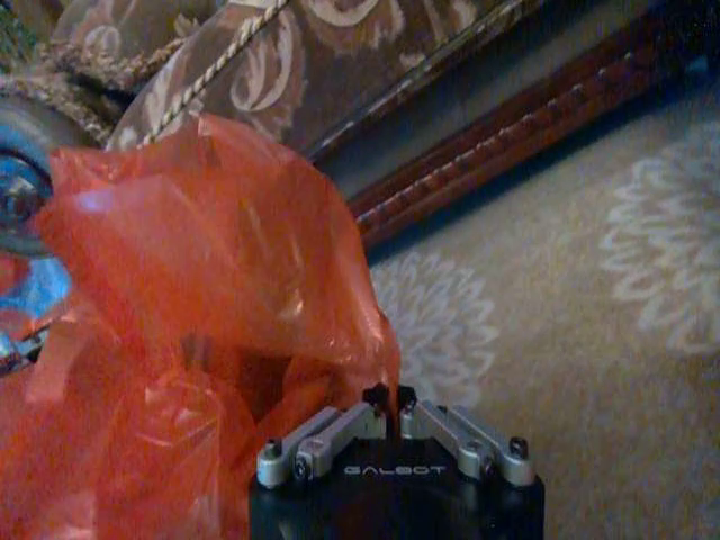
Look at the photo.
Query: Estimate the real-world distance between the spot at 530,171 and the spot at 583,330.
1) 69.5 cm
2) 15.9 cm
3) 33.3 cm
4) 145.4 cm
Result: 3
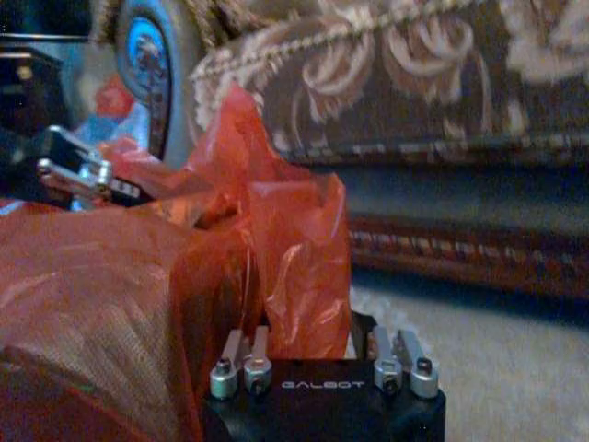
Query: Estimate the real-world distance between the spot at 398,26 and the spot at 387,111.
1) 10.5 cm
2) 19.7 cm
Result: 1
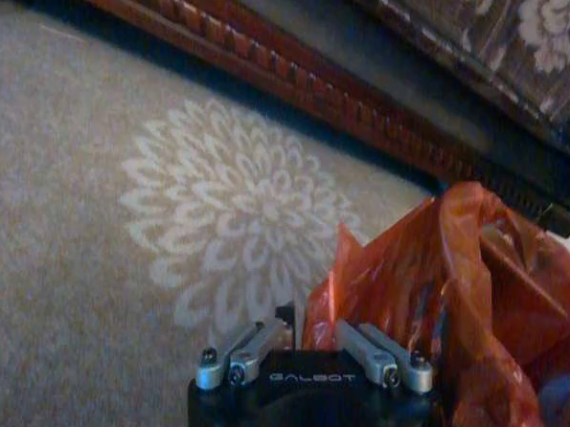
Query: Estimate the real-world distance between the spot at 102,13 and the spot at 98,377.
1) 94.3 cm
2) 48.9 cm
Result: 2
